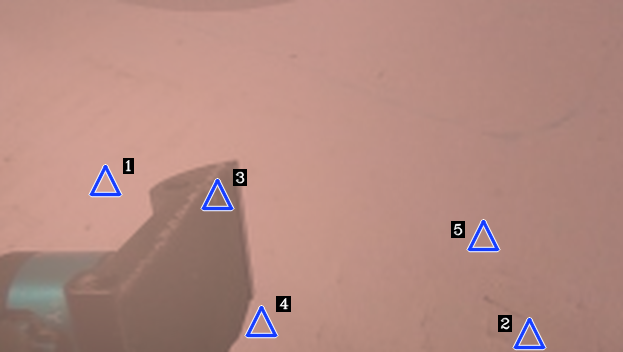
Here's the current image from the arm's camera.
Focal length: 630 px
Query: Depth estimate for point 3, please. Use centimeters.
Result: 10.3
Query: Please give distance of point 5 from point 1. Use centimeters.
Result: 12.5
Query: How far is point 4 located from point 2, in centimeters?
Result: 7.4
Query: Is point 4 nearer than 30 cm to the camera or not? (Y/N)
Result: Y
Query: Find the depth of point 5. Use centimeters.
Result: 18.7
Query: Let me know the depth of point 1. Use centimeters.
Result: 22.3
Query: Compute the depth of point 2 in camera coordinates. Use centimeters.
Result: 16.1
